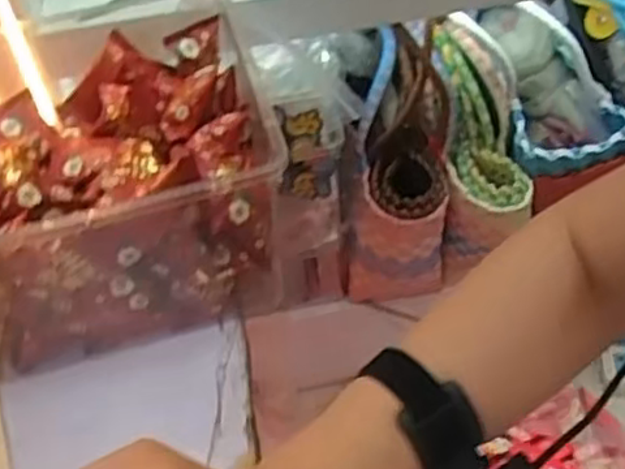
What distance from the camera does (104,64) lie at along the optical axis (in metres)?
0.68

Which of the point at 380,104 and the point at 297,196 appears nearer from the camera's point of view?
the point at 297,196

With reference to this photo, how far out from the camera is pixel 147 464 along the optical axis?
0.33m

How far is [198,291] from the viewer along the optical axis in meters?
0.58

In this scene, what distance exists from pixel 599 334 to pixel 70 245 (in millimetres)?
316

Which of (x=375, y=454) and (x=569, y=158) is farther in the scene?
(x=569, y=158)

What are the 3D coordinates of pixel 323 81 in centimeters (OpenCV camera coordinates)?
(1.1, -15.1, 80.3)

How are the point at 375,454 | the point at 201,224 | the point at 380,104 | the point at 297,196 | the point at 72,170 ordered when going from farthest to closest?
the point at 380,104 > the point at 297,196 > the point at 72,170 > the point at 201,224 > the point at 375,454

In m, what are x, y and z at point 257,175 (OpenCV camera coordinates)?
(-0.033, -0.036, 0.500)

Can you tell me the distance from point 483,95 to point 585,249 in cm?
46.7

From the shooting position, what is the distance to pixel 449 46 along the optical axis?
0.85 metres

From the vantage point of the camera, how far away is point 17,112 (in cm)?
67.6

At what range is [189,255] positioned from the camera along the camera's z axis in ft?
1.86

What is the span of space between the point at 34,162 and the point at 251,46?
233 millimetres

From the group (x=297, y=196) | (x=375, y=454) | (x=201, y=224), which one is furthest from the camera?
(x=297, y=196)

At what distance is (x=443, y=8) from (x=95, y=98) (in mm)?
319

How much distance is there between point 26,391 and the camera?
601 millimetres

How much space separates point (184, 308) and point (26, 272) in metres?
0.12

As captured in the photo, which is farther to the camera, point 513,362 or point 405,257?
point 405,257

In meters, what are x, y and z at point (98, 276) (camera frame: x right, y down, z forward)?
(-0.140, 0.027, 0.548)

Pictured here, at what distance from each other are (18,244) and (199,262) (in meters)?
0.12

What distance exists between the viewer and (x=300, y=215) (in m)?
0.84

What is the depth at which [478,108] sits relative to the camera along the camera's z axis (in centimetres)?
87.1
